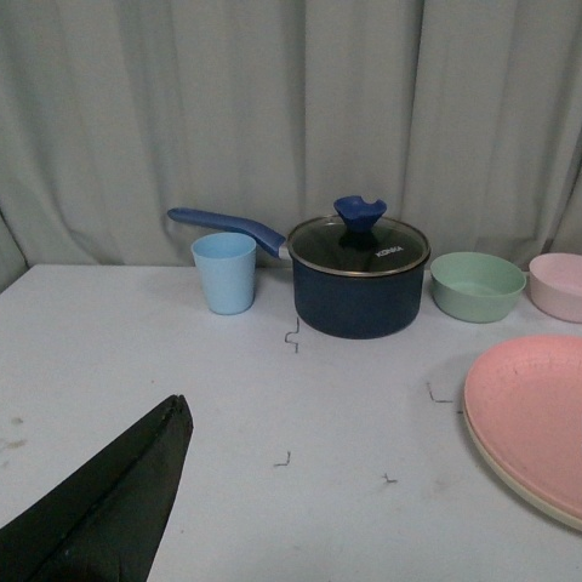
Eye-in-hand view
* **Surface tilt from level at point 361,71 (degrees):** 84
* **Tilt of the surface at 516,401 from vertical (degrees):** 85
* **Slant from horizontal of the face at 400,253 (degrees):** 15
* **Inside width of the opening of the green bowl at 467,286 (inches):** 4.3
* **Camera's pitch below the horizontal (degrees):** 30
